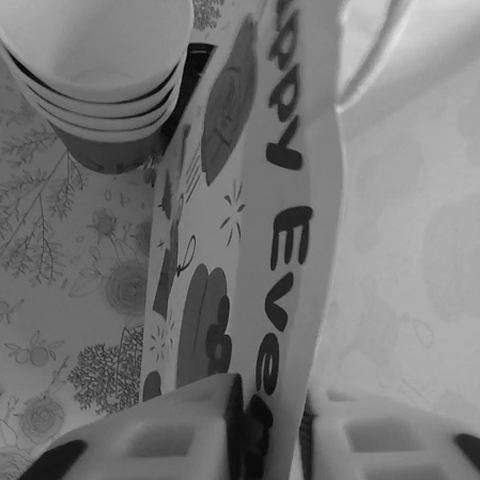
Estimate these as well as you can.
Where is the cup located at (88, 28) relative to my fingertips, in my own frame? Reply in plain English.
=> The arm brings its fingertips to the cup located at (88, 28) by translating the gripper 4.1 in to the left, 3.1 in up and 8.0 in forward.
